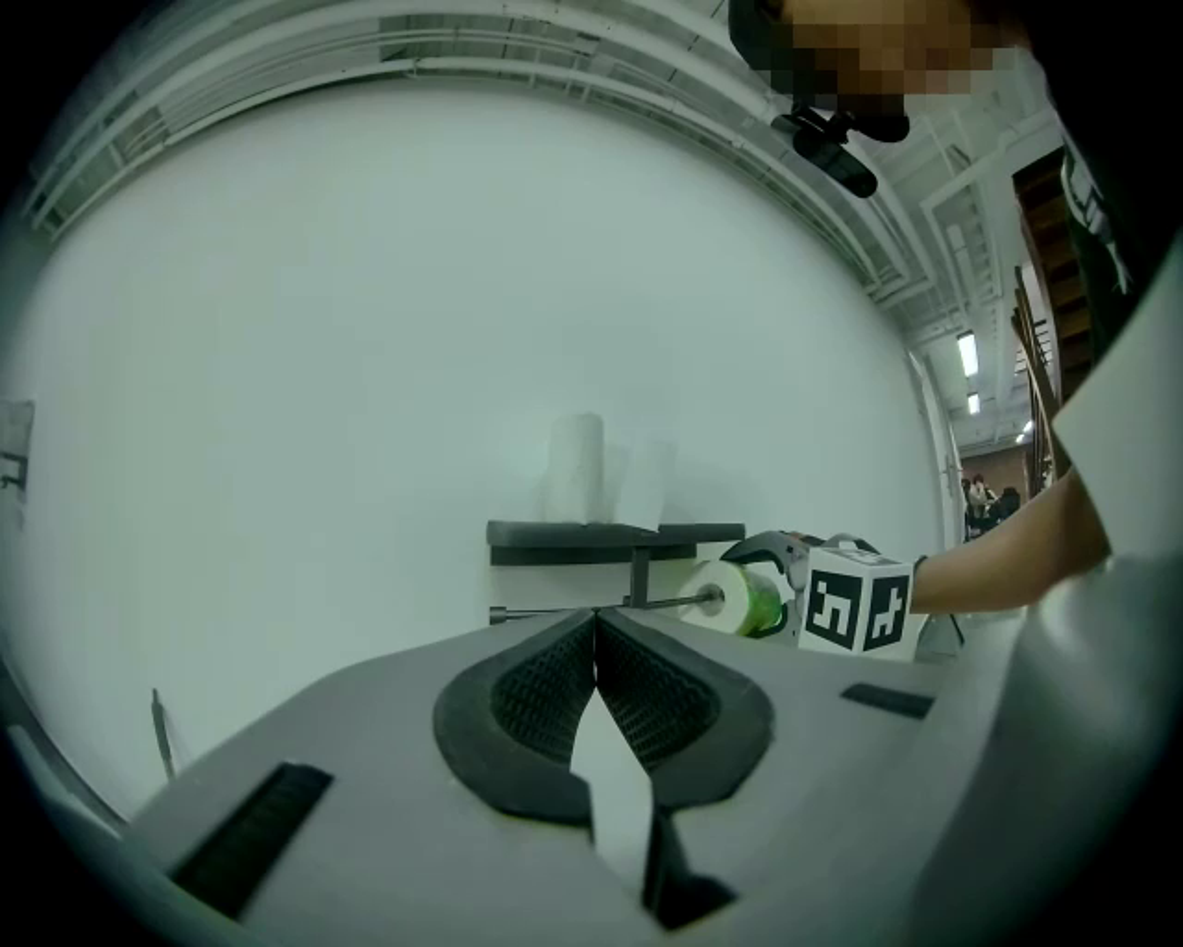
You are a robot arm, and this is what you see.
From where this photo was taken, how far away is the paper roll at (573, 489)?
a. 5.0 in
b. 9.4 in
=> b
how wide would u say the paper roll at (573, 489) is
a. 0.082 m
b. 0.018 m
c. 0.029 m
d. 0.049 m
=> d
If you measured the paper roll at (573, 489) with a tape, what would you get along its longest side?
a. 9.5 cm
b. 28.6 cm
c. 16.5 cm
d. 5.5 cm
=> a
